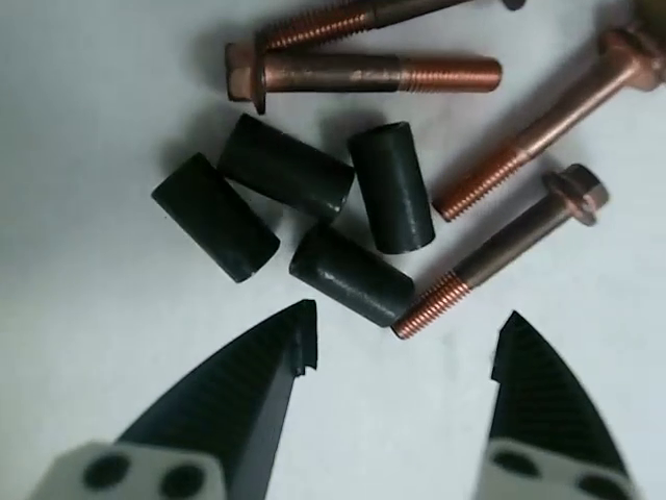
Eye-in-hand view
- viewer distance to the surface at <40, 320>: 14.5 cm
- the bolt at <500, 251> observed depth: 14.3 cm
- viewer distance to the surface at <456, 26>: 13.2 cm
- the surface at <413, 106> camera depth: 13.7 cm
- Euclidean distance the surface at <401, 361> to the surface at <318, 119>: 8.5 cm
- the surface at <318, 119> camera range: 13.6 cm
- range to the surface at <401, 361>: 16.1 cm
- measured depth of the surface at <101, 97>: 12.9 cm
